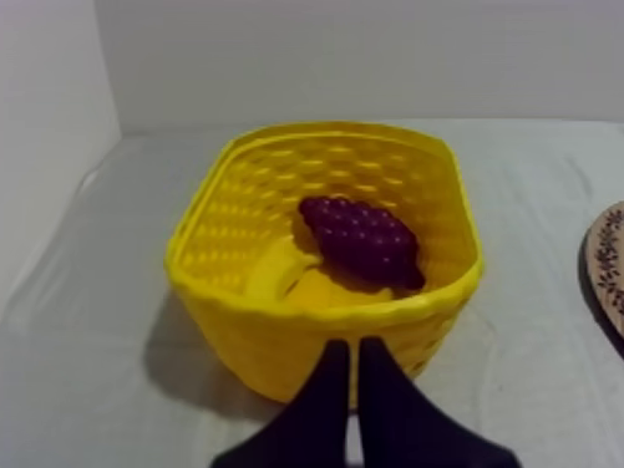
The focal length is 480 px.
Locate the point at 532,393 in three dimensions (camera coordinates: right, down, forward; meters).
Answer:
(0.160, 0.118, 0.312)

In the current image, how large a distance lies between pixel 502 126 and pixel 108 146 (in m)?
0.616

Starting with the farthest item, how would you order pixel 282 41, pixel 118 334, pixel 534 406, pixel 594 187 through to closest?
pixel 282 41, pixel 594 187, pixel 118 334, pixel 534 406

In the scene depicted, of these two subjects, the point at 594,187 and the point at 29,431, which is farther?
the point at 594,187

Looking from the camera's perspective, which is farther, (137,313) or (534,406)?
(137,313)

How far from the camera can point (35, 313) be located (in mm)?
444

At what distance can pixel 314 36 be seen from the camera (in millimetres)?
664

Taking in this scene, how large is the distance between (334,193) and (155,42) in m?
0.436

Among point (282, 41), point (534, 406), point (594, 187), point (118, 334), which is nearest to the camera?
point (534, 406)

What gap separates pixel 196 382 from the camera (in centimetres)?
35.2

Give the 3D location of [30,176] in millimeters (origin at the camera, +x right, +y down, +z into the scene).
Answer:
(-348, -71, 517)

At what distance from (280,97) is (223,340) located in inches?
20.05

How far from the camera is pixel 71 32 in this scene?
59.1 centimetres

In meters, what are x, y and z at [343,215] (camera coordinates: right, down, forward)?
(0.028, -0.016, 0.428)

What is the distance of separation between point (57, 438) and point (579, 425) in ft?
1.290

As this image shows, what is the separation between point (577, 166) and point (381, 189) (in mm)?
303

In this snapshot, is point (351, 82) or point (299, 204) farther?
point (351, 82)

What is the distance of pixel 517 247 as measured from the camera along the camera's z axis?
0.445 m

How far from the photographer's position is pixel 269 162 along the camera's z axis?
44.7cm

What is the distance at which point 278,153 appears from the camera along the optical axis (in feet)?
1.466

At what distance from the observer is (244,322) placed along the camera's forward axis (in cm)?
26.7

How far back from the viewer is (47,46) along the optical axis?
0.537 m

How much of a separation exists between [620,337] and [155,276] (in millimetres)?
433
